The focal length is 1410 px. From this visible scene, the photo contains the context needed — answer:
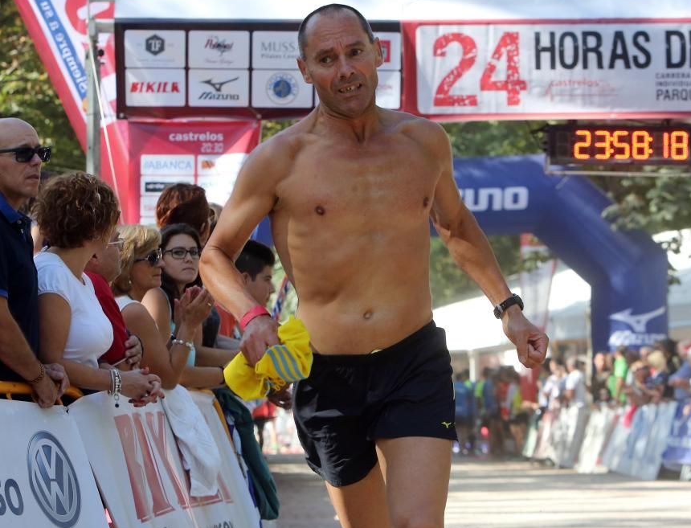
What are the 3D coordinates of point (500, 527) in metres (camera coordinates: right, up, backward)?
(1.17, -1.99, -10.66)

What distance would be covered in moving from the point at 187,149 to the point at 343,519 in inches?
332

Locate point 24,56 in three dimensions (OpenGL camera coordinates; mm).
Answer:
(-4548, 2937, -19931)

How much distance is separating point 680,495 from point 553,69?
4.78 m

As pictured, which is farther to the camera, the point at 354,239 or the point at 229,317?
the point at 229,317

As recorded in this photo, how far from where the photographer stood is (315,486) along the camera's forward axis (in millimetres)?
16914

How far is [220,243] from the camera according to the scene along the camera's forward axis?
4.71 m

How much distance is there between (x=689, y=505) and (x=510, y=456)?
13664mm

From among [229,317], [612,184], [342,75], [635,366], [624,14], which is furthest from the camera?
[612,184]

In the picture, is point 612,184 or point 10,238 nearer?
point 10,238

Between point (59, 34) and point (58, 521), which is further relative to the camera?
point (59, 34)

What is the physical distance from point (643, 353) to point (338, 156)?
49.0ft

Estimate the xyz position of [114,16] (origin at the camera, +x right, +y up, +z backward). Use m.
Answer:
(-2.10, 2.25, -12.78)

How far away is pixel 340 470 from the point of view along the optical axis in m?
4.82

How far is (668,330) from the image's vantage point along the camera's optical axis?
19.5m

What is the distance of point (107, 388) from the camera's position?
5561mm

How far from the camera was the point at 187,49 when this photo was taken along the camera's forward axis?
41.9 ft

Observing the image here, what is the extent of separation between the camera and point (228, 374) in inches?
166

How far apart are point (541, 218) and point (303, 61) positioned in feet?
46.8

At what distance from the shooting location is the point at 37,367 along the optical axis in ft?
16.0

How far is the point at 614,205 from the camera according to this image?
19.8 metres

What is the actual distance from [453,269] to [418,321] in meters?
36.9

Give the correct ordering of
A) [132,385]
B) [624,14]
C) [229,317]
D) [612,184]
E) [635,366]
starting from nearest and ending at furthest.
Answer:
[132,385] < [229,317] < [624,14] < [635,366] < [612,184]
